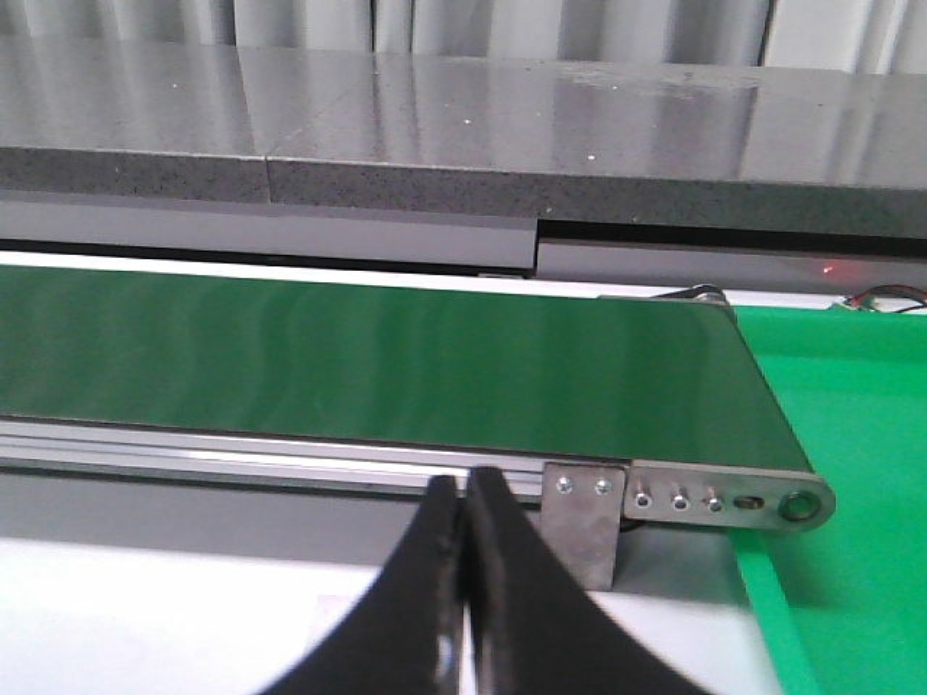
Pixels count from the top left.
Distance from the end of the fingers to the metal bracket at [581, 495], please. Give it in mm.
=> 183
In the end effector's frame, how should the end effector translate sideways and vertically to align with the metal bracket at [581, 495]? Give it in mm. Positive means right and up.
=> 48, -94
